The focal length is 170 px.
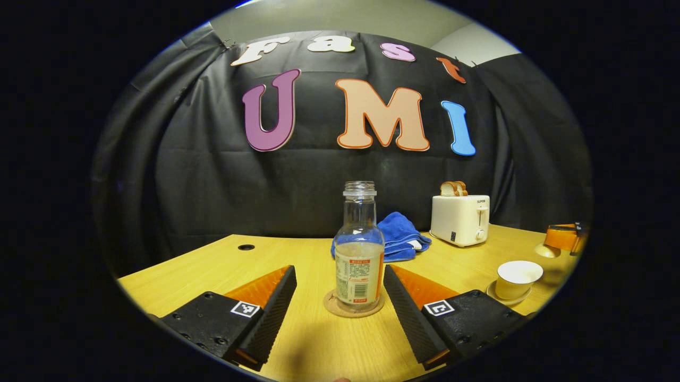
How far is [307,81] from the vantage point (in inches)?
19.69

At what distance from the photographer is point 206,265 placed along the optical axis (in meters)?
0.278

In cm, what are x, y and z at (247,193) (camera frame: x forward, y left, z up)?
(54.6, 33.3, 0.0)

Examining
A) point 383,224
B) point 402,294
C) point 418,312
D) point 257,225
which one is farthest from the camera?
point 257,225

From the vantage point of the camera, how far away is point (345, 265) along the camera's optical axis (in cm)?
17.5

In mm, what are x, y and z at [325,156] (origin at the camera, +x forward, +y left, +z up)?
(531, 48, 135)

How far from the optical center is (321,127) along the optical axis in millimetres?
519

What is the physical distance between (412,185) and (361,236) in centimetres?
44.0

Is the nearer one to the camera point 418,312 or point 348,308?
point 418,312

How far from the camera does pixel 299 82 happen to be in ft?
1.639

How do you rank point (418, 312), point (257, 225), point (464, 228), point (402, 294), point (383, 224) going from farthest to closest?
point (257, 225)
point (383, 224)
point (464, 228)
point (402, 294)
point (418, 312)

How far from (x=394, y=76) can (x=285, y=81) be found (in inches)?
17.09

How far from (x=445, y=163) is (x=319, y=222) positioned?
0.517 m

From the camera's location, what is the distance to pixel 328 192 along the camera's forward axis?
547mm

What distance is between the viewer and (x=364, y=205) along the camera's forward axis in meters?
0.179

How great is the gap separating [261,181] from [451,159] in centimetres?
70.4

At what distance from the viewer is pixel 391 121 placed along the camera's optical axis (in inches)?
20.33

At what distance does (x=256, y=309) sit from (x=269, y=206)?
20.92 inches

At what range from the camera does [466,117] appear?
20.49 inches

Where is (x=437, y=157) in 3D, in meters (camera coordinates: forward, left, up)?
(0.535, -0.354, 0.147)

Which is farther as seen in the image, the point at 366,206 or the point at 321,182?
the point at 321,182

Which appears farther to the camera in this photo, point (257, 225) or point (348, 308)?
point (257, 225)

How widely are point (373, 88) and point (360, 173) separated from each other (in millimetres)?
374
